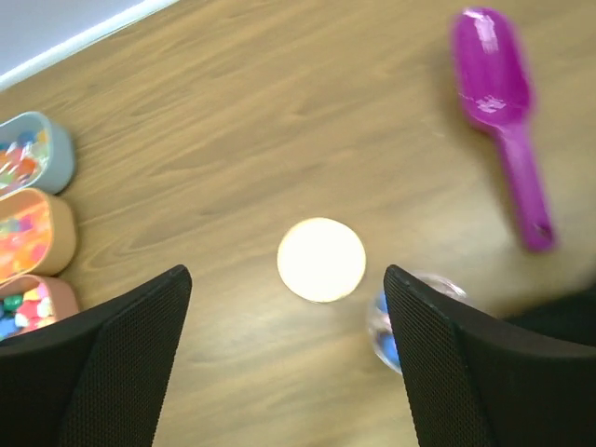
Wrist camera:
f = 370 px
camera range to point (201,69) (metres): 0.460
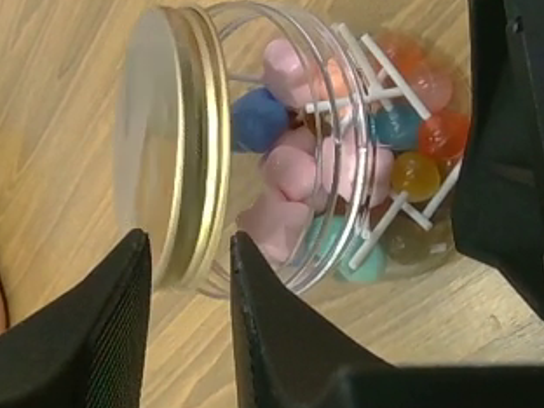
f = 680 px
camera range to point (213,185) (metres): 0.135
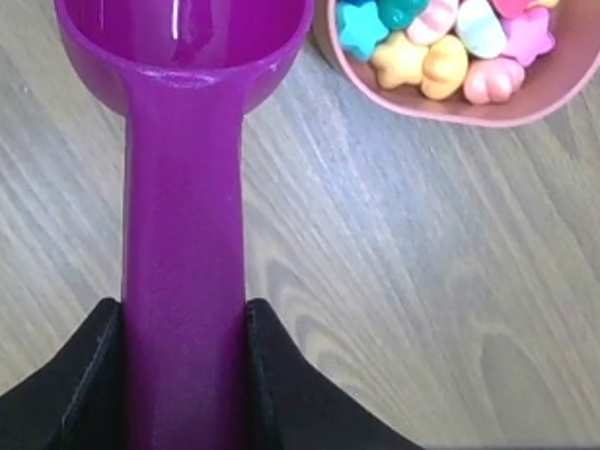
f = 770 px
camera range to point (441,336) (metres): 0.357
